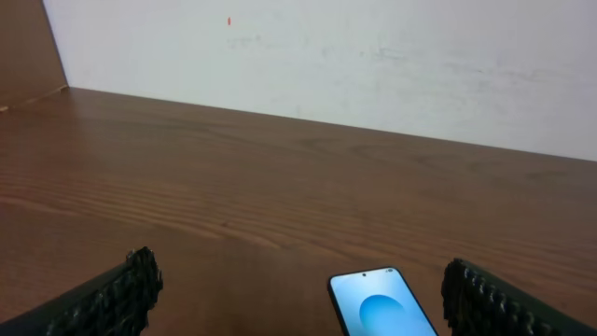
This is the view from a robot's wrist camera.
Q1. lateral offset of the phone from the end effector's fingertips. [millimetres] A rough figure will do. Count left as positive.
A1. -66

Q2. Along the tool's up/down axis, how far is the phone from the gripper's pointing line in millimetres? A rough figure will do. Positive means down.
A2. +150

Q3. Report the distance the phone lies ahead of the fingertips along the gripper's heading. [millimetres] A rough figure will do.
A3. 119

